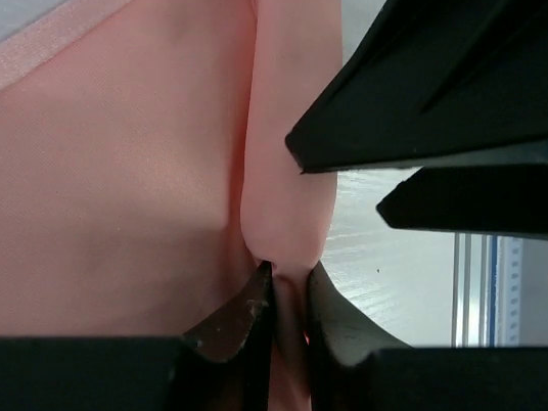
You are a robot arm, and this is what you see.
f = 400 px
Input: Does the gap between the lens and the spot at (533, 146) exceed 2 inches?
Output: Yes
Input: Let me know the depth of the spot at (4, 269). Answer in inches.
Output: 3.8
Input: What's the depth to the spot at (518, 96)? Answer in inches.
Output: 2.8
Input: Depth to the spot at (389, 4), please. Answer in inches.
Output: 3.5
Input: whats closer to the camera the spot at (476, 78) or the spot at (512, 285)
Output: spot at (476, 78)
